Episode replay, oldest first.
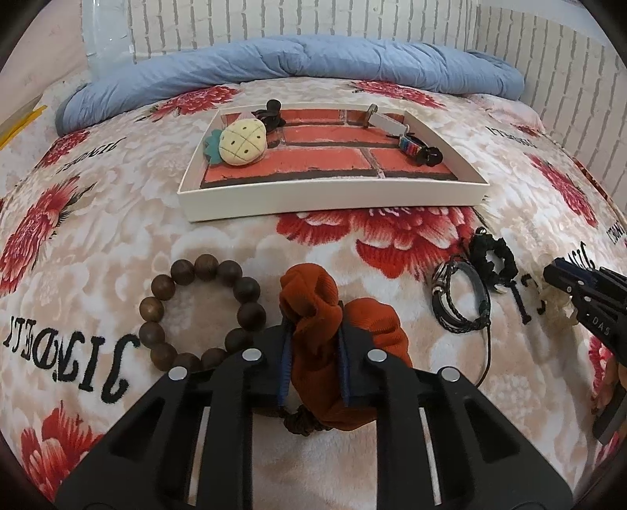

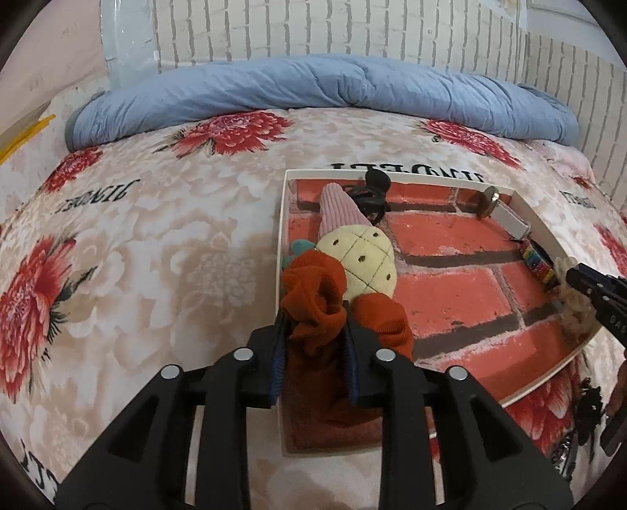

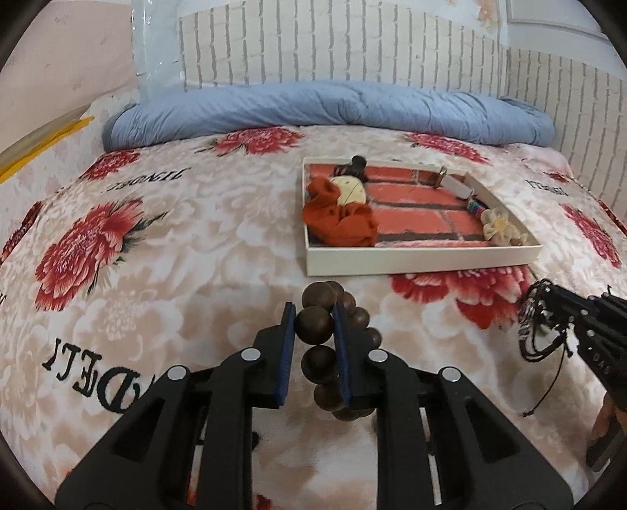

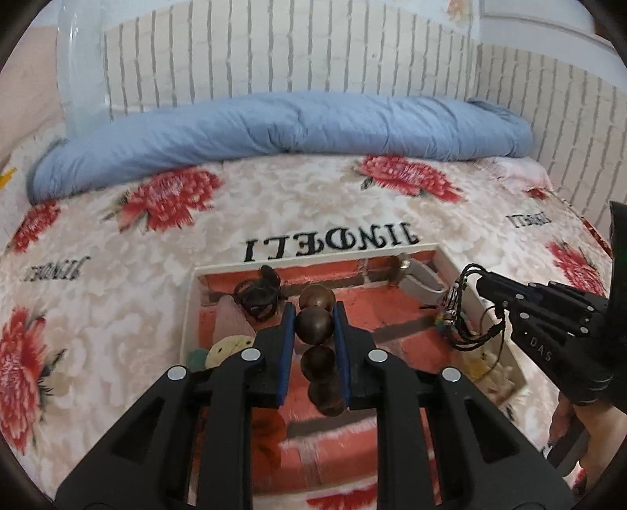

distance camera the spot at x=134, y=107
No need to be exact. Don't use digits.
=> Six hundred eighty-three millimetres.
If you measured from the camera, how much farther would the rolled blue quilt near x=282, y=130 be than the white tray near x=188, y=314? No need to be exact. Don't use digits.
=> Three hundred forty-seven millimetres.
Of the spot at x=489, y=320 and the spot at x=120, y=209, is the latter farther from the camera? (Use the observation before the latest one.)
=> Yes.
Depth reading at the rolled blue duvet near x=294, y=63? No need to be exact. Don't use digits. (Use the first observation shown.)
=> Five hundred eighty-five millimetres.
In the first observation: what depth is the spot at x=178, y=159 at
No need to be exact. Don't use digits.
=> Two hundred seventy-nine millimetres.
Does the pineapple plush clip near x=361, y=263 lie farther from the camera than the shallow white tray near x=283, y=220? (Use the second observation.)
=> No.
